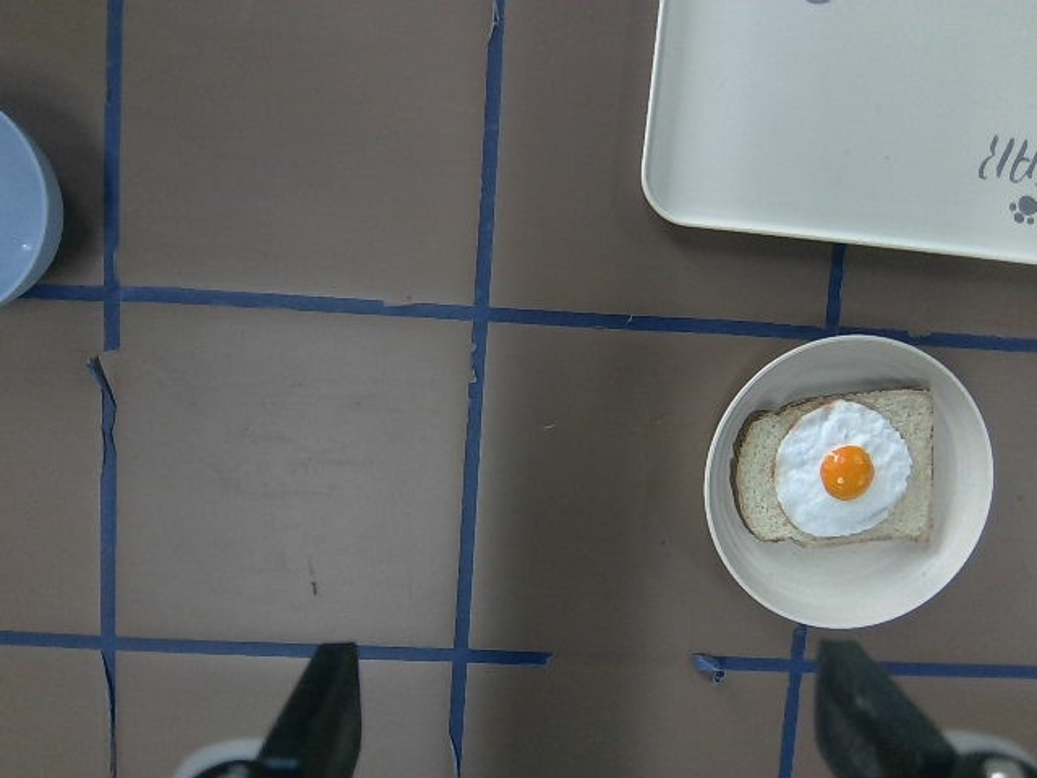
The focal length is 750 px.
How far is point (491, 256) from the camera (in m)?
0.500
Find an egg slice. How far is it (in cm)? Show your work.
Pixel: (844, 461)
Opposite edges: (791, 519), (889, 421)
Apparent size = sqrt((889 - 791)**2 + (519 - 421)**2) = 139 px
Physical size ~ 9.1 cm
Depth = focal length * physical size / apparent size = 750 * 9.1 / 139 = 49.1 cm
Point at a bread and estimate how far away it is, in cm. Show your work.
Pixel: (904, 406)
Opposite edges: (731, 474), (930, 464)
Apparent size = sqrt((930 - 731)**2 + (474 - 464)**2) = 199 px
Physical size ~ 13.7 cm
Depth = focal length * physical size / apparent size = 750 * 13.7 / 199 = 51.6 cm
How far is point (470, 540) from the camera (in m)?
0.518
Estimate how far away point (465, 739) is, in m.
0.532
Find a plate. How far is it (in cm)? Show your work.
Pixel: (859, 584)
Opposite edges: (849, 336), (849, 626)
Apparent size = 626 - 336 = 290 px
Physical size ~ 19.9 cm
Depth = focal length * physical size / apparent size = 750 * 19.9 / 290 = 51.5 cm
